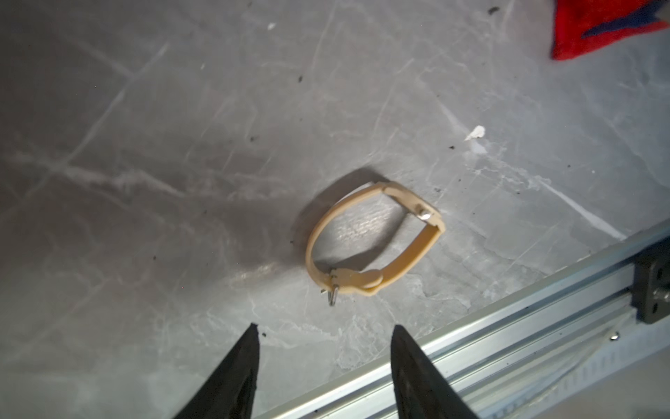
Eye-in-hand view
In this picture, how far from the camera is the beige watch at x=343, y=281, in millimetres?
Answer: About 132 mm
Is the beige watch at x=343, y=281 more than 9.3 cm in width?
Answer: Nope
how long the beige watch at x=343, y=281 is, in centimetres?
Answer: About 7.6 cm
